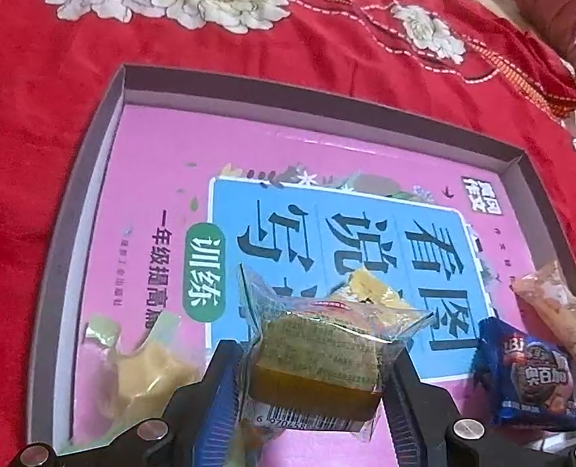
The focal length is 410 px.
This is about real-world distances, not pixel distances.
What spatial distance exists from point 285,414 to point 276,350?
2.0 cm

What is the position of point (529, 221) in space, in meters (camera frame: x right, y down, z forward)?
(0.183, -0.010, 0.275)

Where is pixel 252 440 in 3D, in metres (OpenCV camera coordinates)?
(-0.014, 0.075, 0.136)

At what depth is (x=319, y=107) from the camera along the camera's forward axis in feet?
0.822

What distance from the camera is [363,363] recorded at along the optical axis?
4.00 inches

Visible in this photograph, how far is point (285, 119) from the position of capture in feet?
0.829

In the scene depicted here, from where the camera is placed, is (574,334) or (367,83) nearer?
(574,334)

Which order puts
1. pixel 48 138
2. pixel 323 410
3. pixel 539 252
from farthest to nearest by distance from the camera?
1. pixel 539 252
2. pixel 48 138
3. pixel 323 410

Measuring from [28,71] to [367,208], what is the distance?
0.772ft

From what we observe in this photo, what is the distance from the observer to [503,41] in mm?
422

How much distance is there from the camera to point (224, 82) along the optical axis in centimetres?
22.9

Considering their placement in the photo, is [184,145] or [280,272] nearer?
[280,272]

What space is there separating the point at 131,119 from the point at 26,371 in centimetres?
14.9

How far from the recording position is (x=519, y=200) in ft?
0.938

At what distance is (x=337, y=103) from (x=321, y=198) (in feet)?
0.214

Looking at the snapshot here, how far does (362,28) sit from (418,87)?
8.0cm

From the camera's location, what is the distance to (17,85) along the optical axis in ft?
0.661

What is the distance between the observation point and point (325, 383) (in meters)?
0.099

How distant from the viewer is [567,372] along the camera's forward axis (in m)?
0.188

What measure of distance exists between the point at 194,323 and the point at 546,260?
0.798 feet

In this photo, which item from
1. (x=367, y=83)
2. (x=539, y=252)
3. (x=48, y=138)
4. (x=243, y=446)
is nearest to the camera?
(x=243, y=446)

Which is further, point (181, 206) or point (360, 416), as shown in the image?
point (181, 206)

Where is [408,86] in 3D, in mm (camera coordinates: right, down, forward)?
(99, -124, 318)
